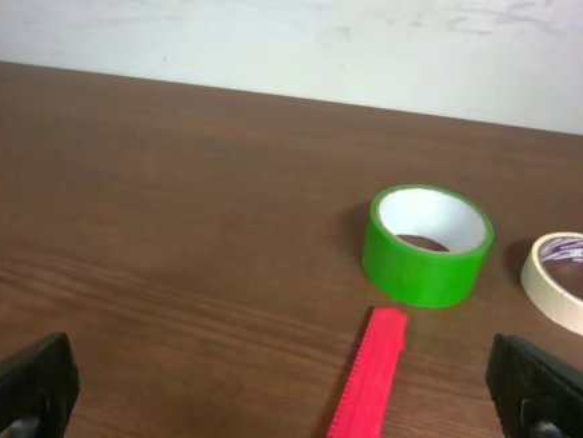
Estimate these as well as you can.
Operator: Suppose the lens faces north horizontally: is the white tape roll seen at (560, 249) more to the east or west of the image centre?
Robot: east
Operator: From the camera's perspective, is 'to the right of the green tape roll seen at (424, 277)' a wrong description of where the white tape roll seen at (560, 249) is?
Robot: no
